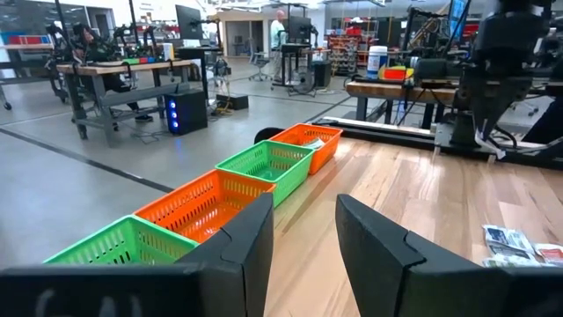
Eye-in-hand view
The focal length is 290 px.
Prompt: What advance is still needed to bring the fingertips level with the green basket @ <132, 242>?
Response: roughly 174 millimetres

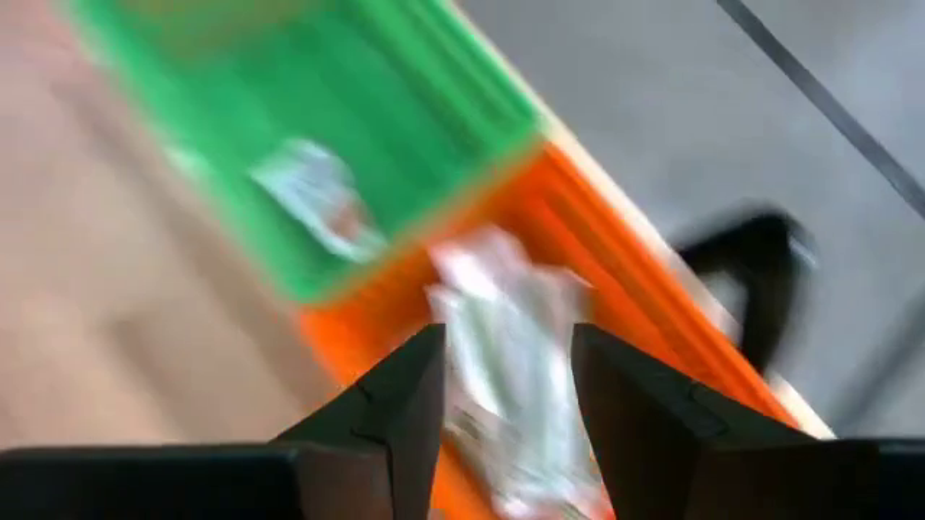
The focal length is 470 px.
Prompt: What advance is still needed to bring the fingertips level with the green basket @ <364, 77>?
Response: roughly 151 millimetres

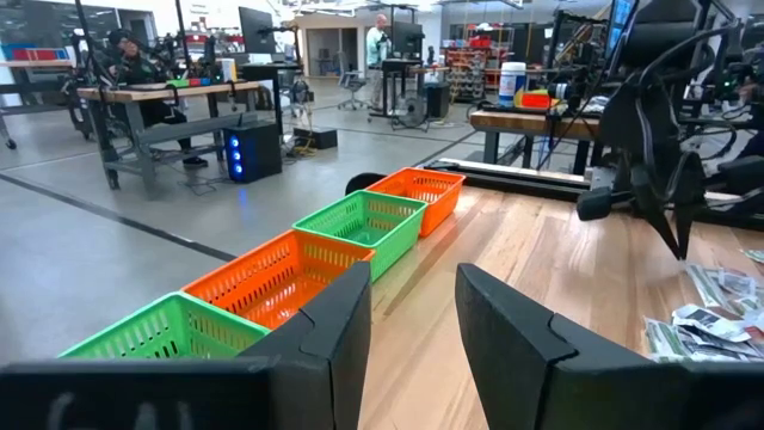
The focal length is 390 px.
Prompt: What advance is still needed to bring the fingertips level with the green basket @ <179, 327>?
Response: roughly 174 millimetres

